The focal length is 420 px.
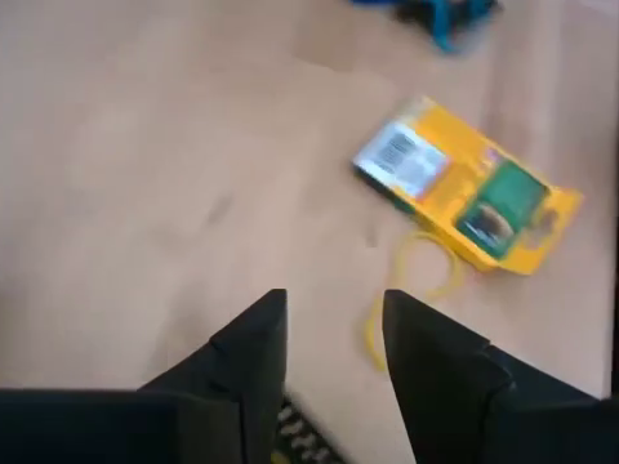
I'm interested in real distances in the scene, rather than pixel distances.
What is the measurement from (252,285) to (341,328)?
0.05 meters

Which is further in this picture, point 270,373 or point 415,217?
point 415,217

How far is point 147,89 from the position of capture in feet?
0.87

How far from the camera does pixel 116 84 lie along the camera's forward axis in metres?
0.27

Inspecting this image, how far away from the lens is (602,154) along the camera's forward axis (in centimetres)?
28.6

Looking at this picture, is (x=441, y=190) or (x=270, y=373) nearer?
(x=270, y=373)

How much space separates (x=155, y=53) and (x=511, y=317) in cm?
27.7

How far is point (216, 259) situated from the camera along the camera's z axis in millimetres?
230

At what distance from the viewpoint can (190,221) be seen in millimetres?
236

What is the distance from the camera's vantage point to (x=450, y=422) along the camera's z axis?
7.0cm

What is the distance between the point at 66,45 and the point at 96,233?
140 mm

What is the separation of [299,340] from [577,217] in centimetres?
19.1

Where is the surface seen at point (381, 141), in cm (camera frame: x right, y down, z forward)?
(4.3, -5.5, 25.7)

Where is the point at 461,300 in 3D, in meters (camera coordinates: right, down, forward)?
(0.085, 0.039, 0.236)

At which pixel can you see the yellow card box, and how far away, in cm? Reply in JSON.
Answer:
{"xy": [466, 205], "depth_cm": 24.6}

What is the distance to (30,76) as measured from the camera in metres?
0.26

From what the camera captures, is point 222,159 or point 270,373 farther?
point 222,159

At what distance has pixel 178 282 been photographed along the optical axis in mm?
223
